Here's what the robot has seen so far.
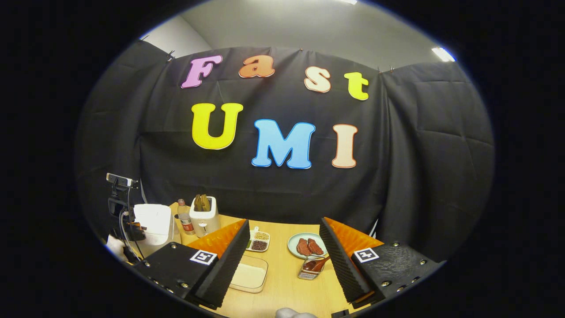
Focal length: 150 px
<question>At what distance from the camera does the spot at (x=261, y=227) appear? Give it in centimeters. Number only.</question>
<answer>68.0</answer>
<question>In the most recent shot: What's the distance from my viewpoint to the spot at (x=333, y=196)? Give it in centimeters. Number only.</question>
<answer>82.7</answer>
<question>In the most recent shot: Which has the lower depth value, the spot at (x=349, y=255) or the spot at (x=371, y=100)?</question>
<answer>spot at (x=349, y=255)</answer>
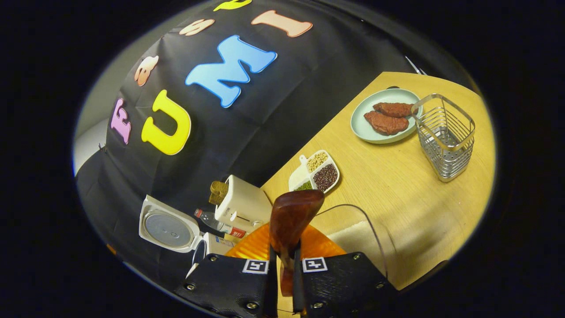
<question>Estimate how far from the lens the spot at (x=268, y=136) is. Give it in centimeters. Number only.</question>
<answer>57.7</answer>
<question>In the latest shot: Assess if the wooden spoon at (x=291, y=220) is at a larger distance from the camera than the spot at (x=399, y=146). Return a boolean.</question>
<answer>false</answer>
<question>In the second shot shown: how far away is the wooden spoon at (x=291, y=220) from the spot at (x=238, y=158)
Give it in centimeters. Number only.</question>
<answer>57.3</answer>
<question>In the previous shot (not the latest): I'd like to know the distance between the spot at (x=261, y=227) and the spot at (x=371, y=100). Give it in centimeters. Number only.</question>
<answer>118.6</answer>
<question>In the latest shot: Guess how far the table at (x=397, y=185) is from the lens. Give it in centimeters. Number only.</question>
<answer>18.4</answer>
